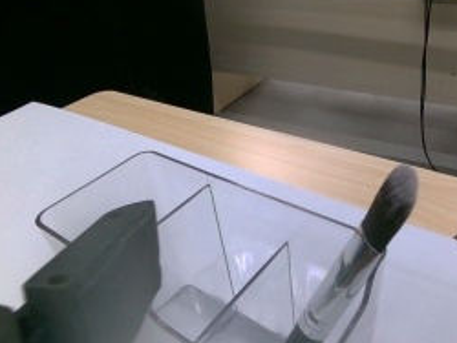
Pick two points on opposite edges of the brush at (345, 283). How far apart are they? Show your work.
True span: about 1.1 cm
Edge pixels: (328, 273), (357, 291)
Span in the image = sqrt((357 - 328)^2 + (291 - 273)^2) = 34 px
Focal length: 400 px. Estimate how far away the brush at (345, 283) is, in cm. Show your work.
Distance = focal length * true span / span in the image = 400 * 1.1 / 34 = 12.9 cm
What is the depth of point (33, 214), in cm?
32.4
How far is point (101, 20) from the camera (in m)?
0.914
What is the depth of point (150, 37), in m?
1.059
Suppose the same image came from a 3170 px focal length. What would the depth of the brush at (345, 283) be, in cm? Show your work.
Distance = focal length * true span / span in the image = 3170 * 1.1 / 34 = 102.6 cm
